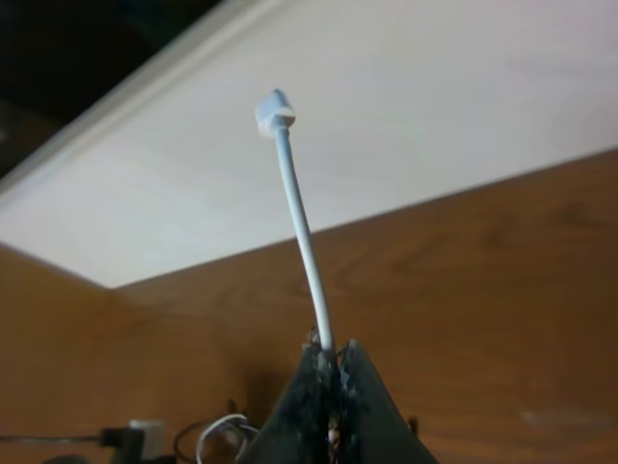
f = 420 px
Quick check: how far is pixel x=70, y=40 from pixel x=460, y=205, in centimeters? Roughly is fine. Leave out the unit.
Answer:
59
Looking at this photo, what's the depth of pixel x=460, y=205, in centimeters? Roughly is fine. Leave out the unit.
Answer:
59
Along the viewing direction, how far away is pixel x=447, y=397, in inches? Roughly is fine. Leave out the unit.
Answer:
19
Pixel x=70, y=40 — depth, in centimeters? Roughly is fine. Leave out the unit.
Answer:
57
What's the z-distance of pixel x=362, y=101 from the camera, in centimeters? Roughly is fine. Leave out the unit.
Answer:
49
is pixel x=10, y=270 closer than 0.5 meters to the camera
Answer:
No
